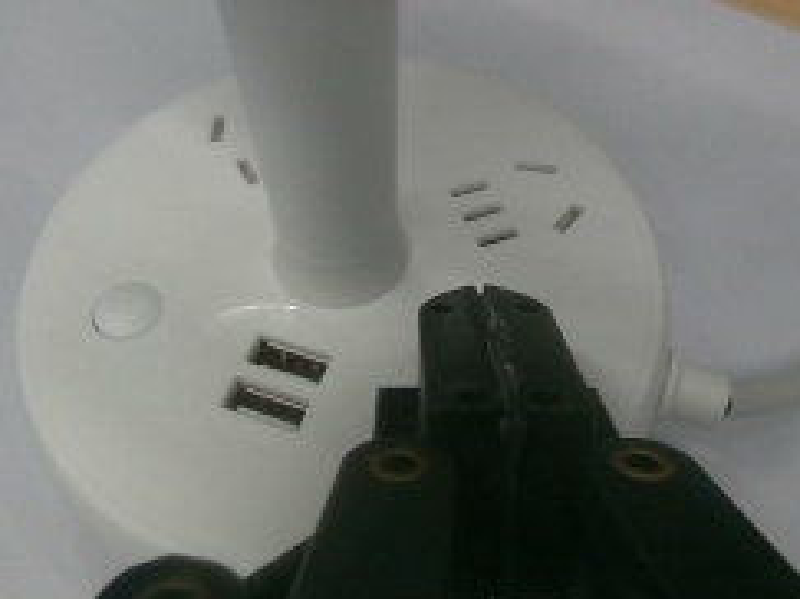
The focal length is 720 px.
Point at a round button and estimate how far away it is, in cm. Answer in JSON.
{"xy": [126, 311], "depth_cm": 12.3}
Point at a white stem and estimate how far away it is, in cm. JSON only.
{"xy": [314, 100], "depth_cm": 9.1}
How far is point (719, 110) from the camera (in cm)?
19.4
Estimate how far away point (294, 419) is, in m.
0.112
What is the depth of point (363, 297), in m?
0.122
